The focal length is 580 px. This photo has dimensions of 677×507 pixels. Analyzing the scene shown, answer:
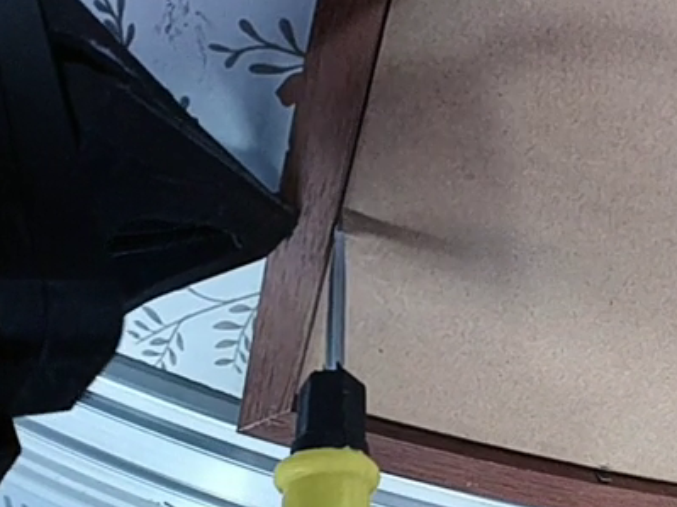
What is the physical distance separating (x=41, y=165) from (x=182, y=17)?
0.323 feet

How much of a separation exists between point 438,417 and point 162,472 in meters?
0.11

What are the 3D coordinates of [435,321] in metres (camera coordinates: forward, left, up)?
(0.157, -0.027, -0.018)

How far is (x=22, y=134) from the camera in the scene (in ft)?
0.19

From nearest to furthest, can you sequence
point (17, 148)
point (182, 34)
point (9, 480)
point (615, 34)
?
point (17, 148) < point (615, 34) < point (182, 34) < point (9, 480)

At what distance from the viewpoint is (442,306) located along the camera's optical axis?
155 mm

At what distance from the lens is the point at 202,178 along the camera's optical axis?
3.92 inches

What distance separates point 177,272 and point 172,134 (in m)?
0.04

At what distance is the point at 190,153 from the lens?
0.10 m

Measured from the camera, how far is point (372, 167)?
142 mm

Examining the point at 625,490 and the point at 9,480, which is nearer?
the point at 625,490

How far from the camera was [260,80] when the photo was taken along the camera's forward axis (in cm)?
14.5

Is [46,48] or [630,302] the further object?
[630,302]

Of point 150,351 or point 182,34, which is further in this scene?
point 150,351

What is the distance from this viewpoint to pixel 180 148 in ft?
0.31

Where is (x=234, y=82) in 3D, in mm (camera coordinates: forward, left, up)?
(146, 27, 45)

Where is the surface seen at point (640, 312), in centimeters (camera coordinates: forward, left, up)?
(14.7, -8.5, -1.6)

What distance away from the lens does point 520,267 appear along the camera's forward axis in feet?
0.48

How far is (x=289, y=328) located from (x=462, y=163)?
6.3 centimetres

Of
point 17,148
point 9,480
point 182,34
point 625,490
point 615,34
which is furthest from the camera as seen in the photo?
point 9,480

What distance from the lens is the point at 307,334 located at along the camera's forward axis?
158 mm

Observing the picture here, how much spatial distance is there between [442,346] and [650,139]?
7.9cm

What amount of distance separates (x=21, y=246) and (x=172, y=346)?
0.455 ft
